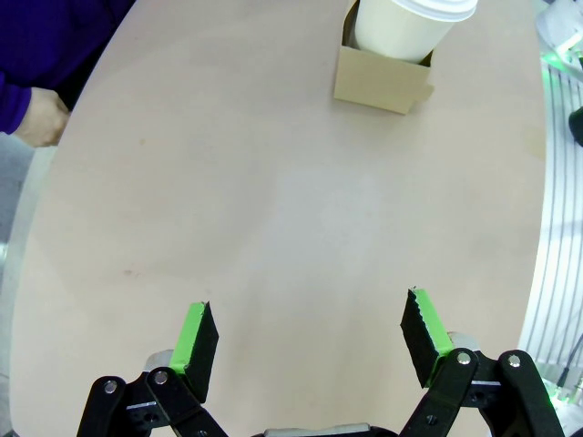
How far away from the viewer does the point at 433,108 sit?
33.6 centimetres

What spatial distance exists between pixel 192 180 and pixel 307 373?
0.229 m

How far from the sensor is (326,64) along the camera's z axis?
0.351 m

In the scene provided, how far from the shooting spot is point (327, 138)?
0.336 metres

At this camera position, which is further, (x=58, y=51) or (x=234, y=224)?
(x=58, y=51)

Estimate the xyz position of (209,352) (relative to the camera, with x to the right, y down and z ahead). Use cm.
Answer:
(-3.2, 5.0, 11.9)

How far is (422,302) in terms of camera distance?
12.4 centimetres

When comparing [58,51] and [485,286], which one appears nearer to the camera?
[485,286]

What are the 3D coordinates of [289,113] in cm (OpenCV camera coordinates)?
(-0.2, -11.8, 34.3)

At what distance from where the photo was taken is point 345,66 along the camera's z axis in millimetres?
279

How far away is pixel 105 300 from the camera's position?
321mm

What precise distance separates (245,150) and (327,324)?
195mm

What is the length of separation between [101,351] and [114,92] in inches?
12.55

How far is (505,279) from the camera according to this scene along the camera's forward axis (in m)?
0.303

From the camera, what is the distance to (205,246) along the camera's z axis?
32.5 centimetres

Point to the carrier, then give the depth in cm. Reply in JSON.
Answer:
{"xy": [383, 83], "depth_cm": 28.6}

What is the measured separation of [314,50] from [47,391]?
54.8 centimetres
